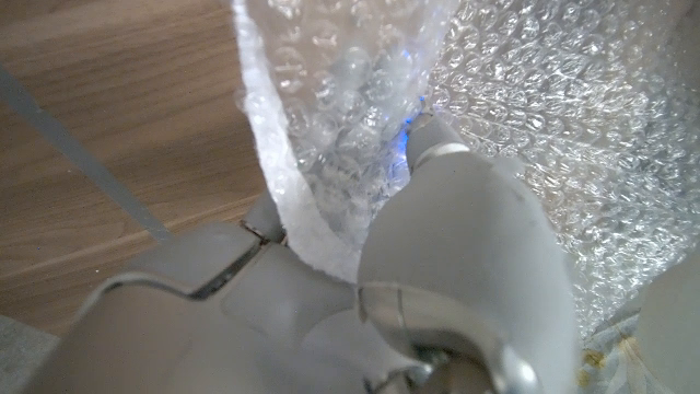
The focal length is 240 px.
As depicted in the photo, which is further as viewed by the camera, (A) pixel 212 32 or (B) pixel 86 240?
(B) pixel 86 240

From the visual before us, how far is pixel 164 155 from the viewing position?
0.230 metres

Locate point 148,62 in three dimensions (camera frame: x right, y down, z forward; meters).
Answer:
(-0.158, -0.101, 0.187)

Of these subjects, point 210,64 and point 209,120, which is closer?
point 210,64

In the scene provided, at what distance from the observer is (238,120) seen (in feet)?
0.749

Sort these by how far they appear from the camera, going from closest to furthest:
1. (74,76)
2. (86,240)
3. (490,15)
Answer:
1. (490,15)
2. (74,76)
3. (86,240)

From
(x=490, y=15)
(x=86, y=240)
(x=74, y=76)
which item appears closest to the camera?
(x=490, y=15)

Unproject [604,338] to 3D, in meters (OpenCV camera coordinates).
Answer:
(0.407, 0.200, 0.396)

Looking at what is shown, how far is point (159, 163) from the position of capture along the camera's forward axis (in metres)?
0.233

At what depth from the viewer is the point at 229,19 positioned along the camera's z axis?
18.3 centimetres

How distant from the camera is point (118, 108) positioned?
19.9cm

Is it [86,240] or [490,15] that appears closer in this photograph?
[490,15]

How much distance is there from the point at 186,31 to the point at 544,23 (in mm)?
246

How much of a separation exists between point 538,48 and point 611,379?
473 mm

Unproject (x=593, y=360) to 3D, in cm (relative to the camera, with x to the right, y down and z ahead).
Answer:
(37.6, 22.5, 38.3)

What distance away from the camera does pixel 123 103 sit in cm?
19.8

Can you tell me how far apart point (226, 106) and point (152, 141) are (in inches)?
2.93

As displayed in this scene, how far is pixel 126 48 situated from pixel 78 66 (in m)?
0.036

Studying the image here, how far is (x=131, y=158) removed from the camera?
22.4 cm

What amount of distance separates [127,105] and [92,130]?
0.038 metres

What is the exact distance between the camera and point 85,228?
254 mm

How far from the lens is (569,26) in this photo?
15.2cm

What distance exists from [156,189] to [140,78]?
102 millimetres
